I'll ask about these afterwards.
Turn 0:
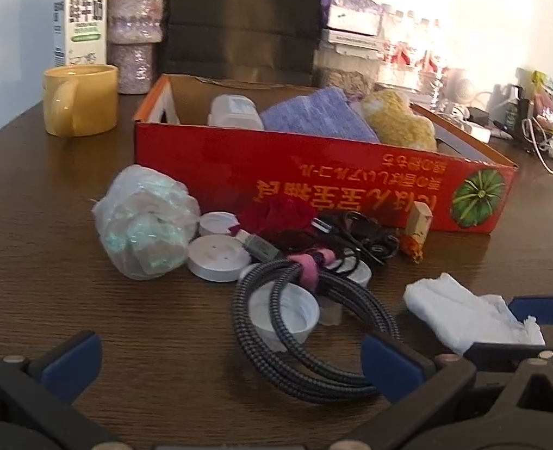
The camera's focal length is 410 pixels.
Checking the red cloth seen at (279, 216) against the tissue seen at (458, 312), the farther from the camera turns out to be the red cloth.
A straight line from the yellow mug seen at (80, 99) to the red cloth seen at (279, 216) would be 30.6 centimetres long.
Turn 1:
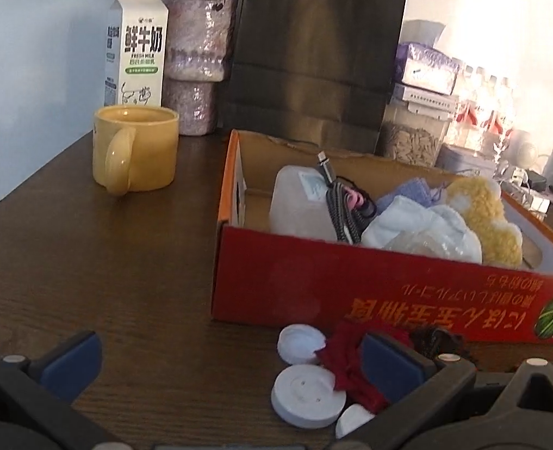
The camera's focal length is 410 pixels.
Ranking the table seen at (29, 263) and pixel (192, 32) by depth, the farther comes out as pixel (192, 32).
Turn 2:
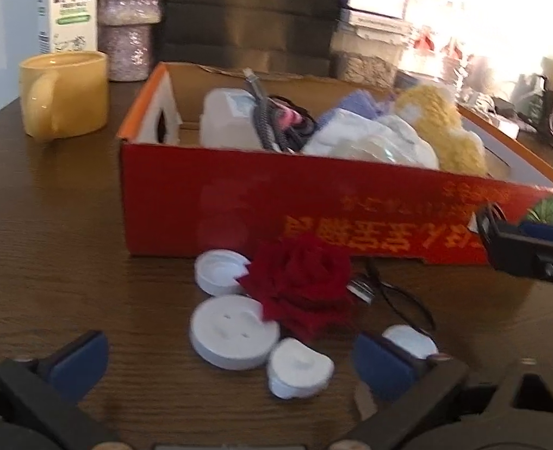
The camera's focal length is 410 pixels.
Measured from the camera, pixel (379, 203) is 22.7 centimetres away.
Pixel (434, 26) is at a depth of 67.5 centimetres.
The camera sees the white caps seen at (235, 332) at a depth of 18.1 centimetres.
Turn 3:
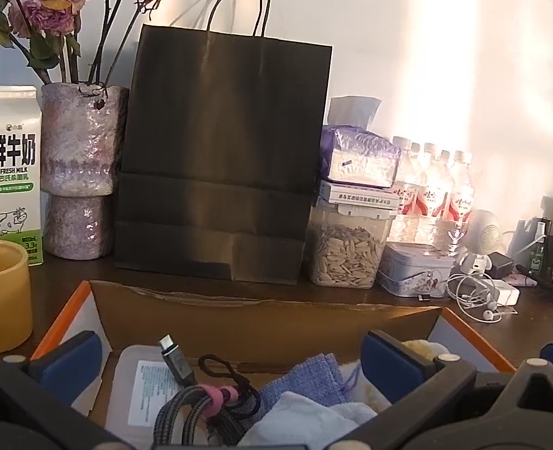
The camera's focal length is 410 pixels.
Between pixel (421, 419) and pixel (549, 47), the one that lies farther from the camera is pixel (549, 47).
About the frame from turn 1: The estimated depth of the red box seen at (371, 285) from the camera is 24.7 centimetres.
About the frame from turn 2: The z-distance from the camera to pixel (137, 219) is 21.2 centimetres.
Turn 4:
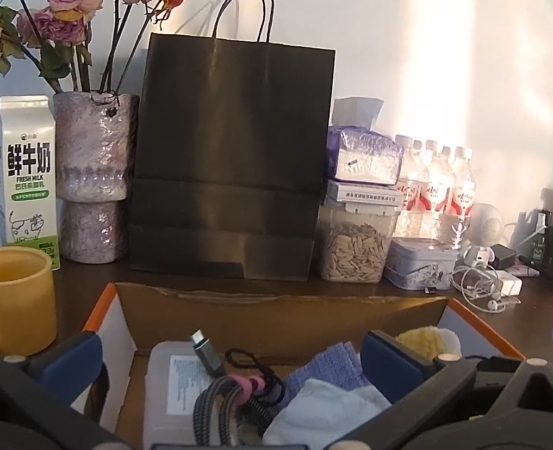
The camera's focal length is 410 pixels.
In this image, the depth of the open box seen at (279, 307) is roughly 35.3 centimetres.
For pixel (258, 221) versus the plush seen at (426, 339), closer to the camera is the plush seen at (426, 339).
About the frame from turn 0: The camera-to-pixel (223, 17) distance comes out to 62.7 centimetres.
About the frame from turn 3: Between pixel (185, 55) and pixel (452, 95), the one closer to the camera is pixel (185, 55).
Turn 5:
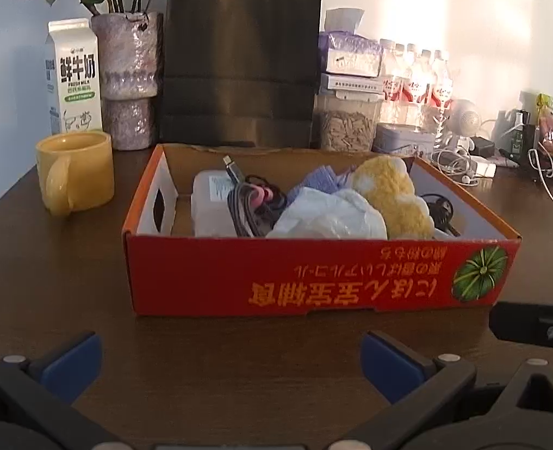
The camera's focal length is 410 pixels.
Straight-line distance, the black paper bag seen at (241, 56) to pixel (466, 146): 53.1 centimetres.
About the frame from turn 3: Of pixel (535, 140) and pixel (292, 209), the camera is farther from pixel (535, 140).
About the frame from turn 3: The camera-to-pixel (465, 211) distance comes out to 67.6 centimetres.
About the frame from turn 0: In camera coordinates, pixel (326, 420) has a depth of 16.6 centimetres.
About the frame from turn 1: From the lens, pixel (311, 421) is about 19.2 centimetres away.
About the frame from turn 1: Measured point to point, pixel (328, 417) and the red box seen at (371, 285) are 8.7 centimetres apart.
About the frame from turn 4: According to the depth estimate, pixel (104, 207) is 53.0 centimetres from the camera.
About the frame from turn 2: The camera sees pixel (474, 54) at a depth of 72.0 centimetres.
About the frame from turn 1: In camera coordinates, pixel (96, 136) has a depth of 39.8 centimetres.
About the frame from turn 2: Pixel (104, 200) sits 27.9 centimetres from the camera.
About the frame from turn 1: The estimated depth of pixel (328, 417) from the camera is 19.5 centimetres.
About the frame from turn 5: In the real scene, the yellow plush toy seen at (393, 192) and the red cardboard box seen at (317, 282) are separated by 11.9 centimetres, point to point.
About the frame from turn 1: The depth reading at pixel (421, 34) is 61.2 centimetres.
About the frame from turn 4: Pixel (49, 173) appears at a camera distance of 46.0 centimetres.
